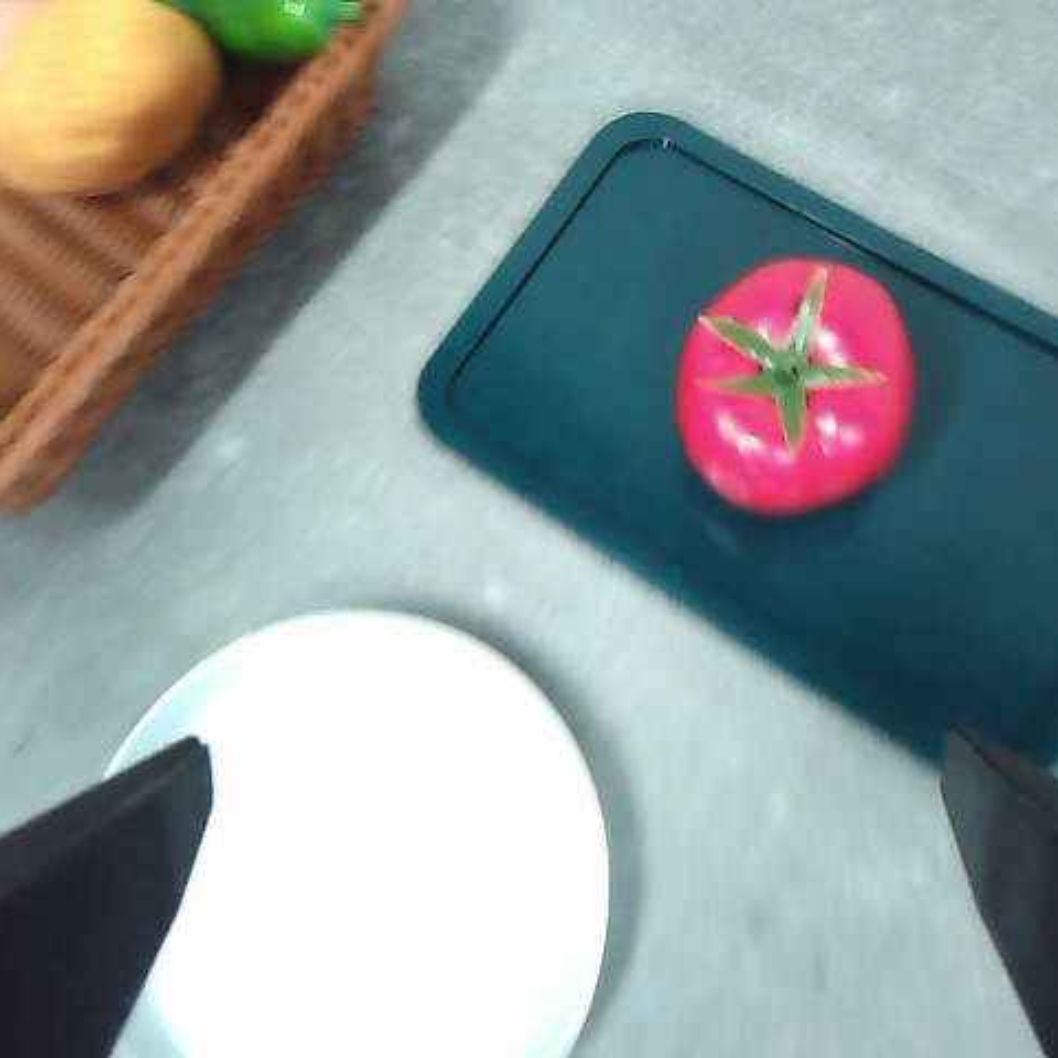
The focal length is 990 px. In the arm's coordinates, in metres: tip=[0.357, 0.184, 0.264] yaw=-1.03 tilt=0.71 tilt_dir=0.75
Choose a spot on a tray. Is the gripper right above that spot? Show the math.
Tray: at (1048, 574)
Where the gripper would land: (689, 826)
Gap right in the picture: about 0.124 m
Gap up in the picture: about 0.083 m
Picture right, in the arm's axes = (cos(yaw), sin(yaw)) = (cos(-1.03), sin(-1.03)) = (0.515, -0.857)
Picture up, in the arm's axes = (-sin(yaw), cos(yaw)) = (0.857, 0.515)
Move = gap right * picture right + gap up * picture up = 0.124 * (0.515, -0.857) + 0.083 * (0.857, 0.515) = (0.135, -0.064) m
Target = tip + move = (0.357, 0.184) + (0.135, -0.064) = (0.492, 0.120) m
Length of the move = sqrt(0.135^2 + (-0.064)^2) = 0.149 m
Lined up (within 0.02 m)? 0.149 >= 0.02, so no
